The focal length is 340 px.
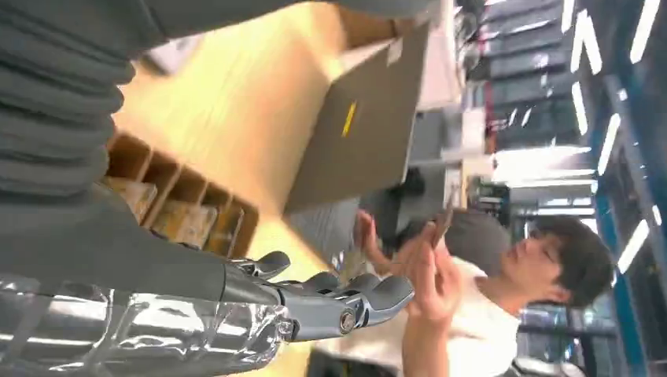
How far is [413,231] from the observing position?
2.033 m

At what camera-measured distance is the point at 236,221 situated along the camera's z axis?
294 millimetres

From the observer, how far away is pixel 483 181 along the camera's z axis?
113.26 inches

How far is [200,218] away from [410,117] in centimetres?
30.3

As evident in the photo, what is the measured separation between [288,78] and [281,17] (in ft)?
0.336

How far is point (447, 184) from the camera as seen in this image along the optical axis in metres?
2.756

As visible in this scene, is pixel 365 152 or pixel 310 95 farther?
pixel 310 95

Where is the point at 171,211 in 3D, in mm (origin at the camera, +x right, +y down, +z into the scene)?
(-137, 17, 285)

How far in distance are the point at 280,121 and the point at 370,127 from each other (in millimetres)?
164

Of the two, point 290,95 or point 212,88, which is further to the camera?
point 290,95

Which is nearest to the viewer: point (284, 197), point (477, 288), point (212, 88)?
point (212, 88)

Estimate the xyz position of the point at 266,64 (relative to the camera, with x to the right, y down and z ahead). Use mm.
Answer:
(-111, -208, 555)

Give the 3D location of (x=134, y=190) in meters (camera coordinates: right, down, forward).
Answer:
(-0.149, -0.001, 0.252)

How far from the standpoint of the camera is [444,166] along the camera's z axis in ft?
9.345

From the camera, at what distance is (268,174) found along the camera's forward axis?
55.8cm

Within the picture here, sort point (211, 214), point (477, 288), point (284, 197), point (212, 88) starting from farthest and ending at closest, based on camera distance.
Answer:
point (477, 288) → point (284, 197) → point (212, 88) → point (211, 214)

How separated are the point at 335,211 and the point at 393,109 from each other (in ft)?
0.986

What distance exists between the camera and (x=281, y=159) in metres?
0.593

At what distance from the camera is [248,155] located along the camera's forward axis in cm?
51.2

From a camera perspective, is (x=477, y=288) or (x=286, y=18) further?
(x=477, y=288)

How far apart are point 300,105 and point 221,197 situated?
14.98 inches

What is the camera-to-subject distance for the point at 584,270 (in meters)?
0.770

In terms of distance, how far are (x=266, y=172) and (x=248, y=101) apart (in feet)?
0.372
